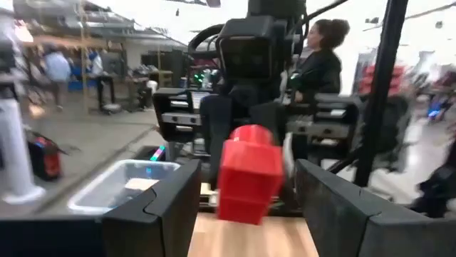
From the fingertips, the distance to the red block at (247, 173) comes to 0.2 centimetres.
